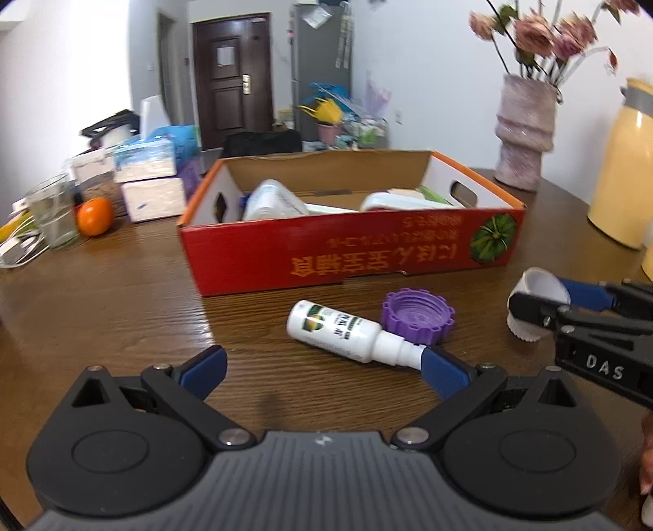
How much greater is the camera distance to the red cardboard box at (x=351, y=249) than to the grey tape roll at (x=539, y=286) in cm? Leave out the unit.
Answer: 6.7
How much greater is the camera distance to the purple lid at (x=418, y=315) than to the white spray bottle at (x=347, y=333) in cm? Leave out the unit.
Answer: 3.0
How much greater is the camera distance to point (x=166, y=86) than to point (x=153, y=147) in cm? Leave out the unit.
Answer: 245.4
How much greater is the camera distance to point (x=395, y=60) than to point (x=256, y=390) in cm? Leave out the unit.
Answer: 139.0
